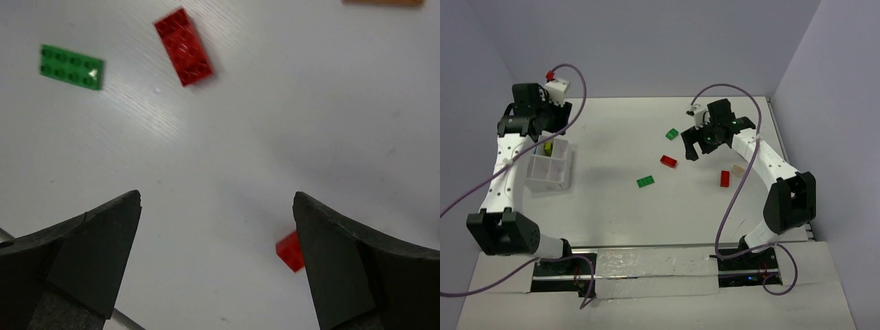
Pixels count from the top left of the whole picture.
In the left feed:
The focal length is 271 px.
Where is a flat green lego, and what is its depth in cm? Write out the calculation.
Position in the image: (71, 66)
Edges: (40, 58), (103, 76)
Span in pixels = √((103 − 40)² + (76 − 58)²) = 66 px
Real span ≈ 6.7 cm
Depth = focal length × real span ÷ span in pixels = 271 × 6.7 ÷ 66 = 27.5 cm
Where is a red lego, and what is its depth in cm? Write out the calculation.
Position in the image: (183, 46)
Edges: (169, 14), (200, 80)
Span in pixels = √((200 − 169)² + (80 − 14)²) = 73 px
Real span ≈ 6.3 cm
Depth = focal length × real span ÷ span in pixels = 271 × 6.3 ÷ 73 = 23.4 cm
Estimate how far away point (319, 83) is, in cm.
25.4
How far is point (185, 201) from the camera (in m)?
0.306
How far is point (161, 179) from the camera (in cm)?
30.3
